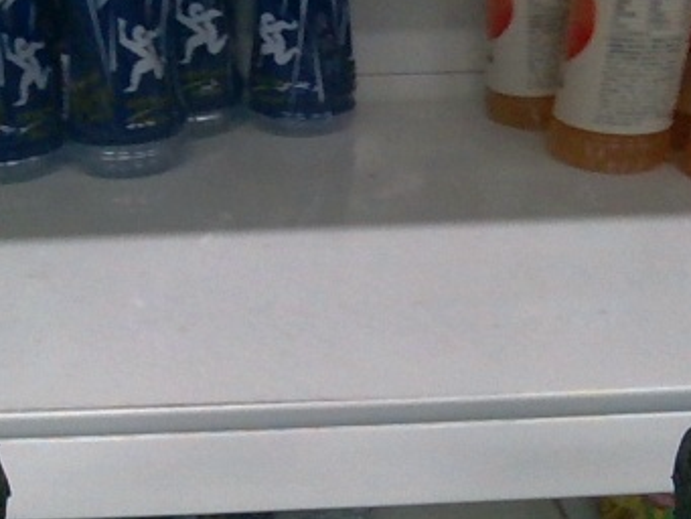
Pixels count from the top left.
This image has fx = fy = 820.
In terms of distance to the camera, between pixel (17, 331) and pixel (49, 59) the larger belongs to pixel (49, 59).
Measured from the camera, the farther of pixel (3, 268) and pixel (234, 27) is pixel (234, 27).
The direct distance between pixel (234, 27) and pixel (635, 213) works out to 25.3cm.
